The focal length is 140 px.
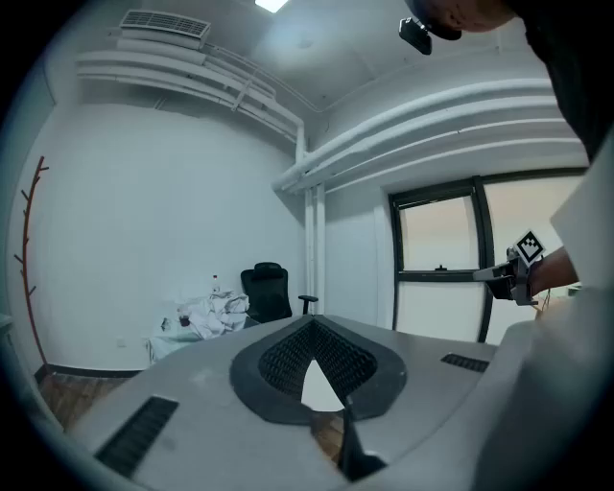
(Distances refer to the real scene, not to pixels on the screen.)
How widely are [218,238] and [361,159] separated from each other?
1.49 metres

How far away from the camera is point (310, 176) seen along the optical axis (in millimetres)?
1506

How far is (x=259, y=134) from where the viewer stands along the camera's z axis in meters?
1.57

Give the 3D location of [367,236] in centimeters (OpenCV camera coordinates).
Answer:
(57.7, -9.1, 138.6)

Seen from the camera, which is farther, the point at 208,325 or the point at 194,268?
the point at 194,268

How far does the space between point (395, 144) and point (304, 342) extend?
1372 millimetres

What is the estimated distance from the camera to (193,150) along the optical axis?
104.2 centimetres

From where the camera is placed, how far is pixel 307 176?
1529mm

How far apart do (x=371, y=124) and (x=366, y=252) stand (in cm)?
110.0

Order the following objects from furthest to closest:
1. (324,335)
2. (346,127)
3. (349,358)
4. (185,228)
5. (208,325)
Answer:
(346,127)
(185,228)
(208,325)
(324,335)
(349,358)

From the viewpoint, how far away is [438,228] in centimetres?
115.0

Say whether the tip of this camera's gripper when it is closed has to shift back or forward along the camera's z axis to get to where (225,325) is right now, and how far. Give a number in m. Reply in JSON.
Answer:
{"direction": "forward", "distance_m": 0.604}

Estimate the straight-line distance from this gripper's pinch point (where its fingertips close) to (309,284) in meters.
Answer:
1.54

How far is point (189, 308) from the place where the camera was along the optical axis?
0.73 metres

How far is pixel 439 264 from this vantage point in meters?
1.14

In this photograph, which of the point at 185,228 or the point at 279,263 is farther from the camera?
the point at 279,263

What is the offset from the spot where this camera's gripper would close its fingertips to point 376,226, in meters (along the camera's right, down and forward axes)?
(0.627, -0.232, 1.198)

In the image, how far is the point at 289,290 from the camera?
70.38 inches

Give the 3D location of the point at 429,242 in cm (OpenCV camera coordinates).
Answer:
(120.3, -3.4, 122.5)

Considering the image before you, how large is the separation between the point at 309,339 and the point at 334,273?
5.249ft

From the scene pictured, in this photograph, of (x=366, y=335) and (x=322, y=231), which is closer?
(x=366, y=335)

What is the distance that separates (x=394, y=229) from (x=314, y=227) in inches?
34.90

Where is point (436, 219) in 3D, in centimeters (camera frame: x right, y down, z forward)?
(125.9, -26.2, 115.9)

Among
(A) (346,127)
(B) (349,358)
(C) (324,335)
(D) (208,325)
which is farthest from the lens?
(A) (346,127)

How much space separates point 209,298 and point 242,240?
0.71 metres

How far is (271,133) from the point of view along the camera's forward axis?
5.605 ft

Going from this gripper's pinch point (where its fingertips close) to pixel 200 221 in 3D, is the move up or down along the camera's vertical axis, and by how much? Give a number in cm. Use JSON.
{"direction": "up", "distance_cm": 27.5}
